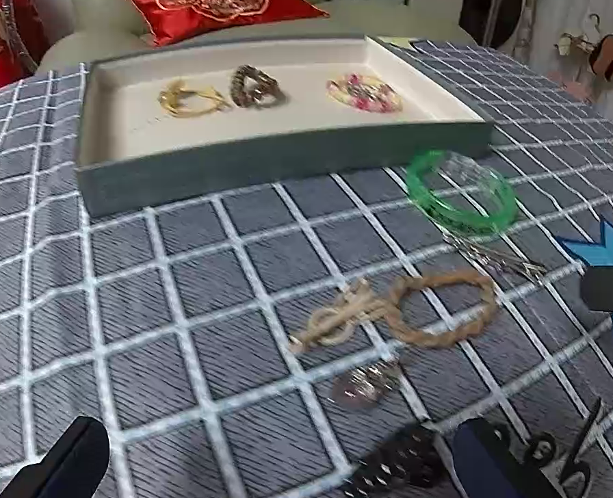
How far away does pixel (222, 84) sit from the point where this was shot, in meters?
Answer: 0.364
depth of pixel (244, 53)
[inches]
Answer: 15.3
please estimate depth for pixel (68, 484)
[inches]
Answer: 2.9
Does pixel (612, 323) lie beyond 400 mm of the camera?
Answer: No
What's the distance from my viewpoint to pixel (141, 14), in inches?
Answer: 34.3
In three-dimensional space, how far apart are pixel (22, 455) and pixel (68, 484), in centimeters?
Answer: 8.3
